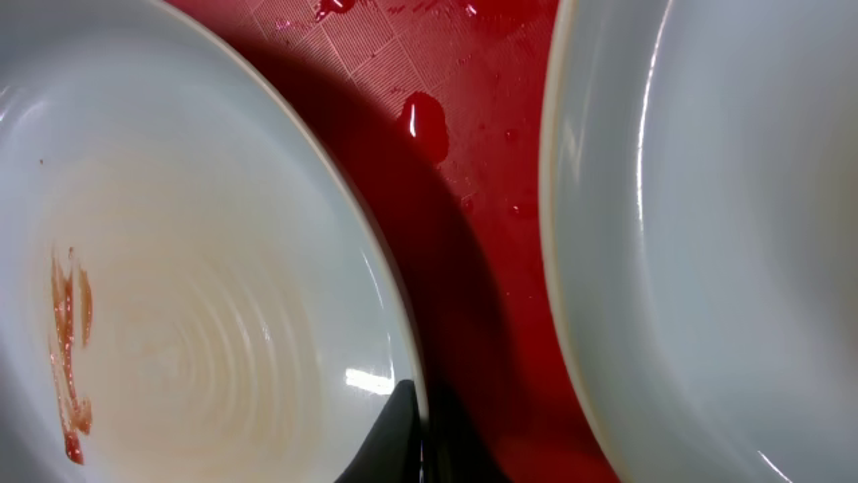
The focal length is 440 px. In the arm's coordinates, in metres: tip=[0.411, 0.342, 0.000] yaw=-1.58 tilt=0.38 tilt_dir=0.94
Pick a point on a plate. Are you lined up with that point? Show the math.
Plate: at (182, 219)
Where the gripper would land: (424, 399)
Error right in the picture ≈ -0.064 m
Error up in the picture ≈ 0.035 m
Picture right, in the arm's axes = (cos(yaw), sin(yaw)) = (cos(-1.58), sin(-1.58)) = (-0.009, -1.000)
Picture up, in the arm's axes = (-sin(yaw), cos(yaw)) = (1.000, -0.009)
Move = error right * picture right + error up * picture up = -0.064 * (-0.009, -1.000) + 0.035 * (1.000, -0.009) = (0.036, 0.064) m
New position = tip + move = (0.411, 0.342) + (0.036, 0.064) = (0.447, 0.406) m
Distance to move = sqrt(0.036^2 + 0.064^2) = 0.073 m
Lined up (within 0.02 m)? 0.073 >= 0.02, so no
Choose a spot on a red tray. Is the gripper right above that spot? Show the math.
Red tray: at (409, 75)
Where the gripper would land: (424, 399)
Error right in the picture ≈ -0.006 m
Error up in the picture ≈ 0.068 m
Picture right, in the arm's axes = (cos(yaw), sin(yaw)) = (cos(-1.58), sin(-1.58)) = (-0.009, -1.000)
Picture up, in the arm's axes = (-sin(yaw), cos(yaw)) = (1.000, -0.009)
Move = error right * picture right + error up * picture up = -0.006 * (-0.009, -1.000) + 0.068 * (1.000, -0.009) = (0.068, 0.005) m
New position = tip + move = (0.411, 0.342) + (0.068, 0.005) = (0.479, 0.347) m
Distance to move = sqrt(0.068^2 + 0.005^2) = 0.068 m
Lined up (within 0.02 m)? 0.068 >= 0.02, so no
